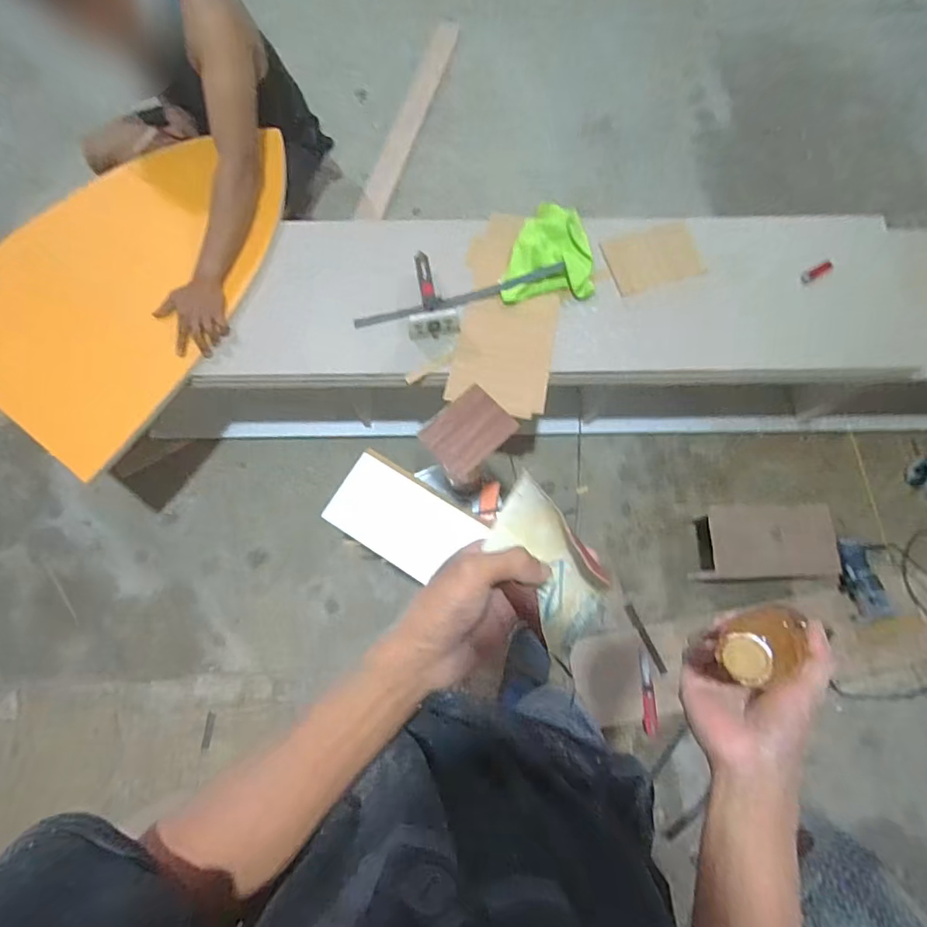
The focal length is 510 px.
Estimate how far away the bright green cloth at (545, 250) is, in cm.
117.0
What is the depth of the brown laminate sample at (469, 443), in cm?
84.1
